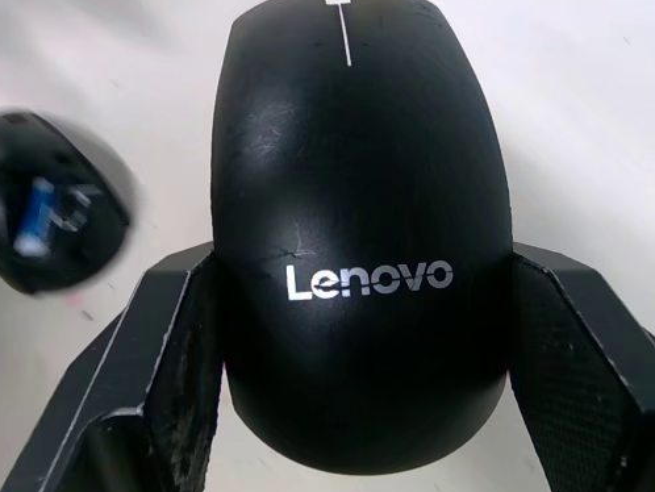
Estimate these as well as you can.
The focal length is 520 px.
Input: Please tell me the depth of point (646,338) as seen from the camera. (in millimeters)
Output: around 63 millimeters
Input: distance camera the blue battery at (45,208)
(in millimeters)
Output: around 205 millimeters
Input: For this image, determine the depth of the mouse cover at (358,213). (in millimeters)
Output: around 80 millimeters
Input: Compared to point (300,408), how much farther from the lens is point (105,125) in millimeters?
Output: around 175 millimeters
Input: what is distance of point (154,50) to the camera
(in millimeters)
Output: around 285 millimeters
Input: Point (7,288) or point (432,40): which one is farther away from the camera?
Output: point (7,288)
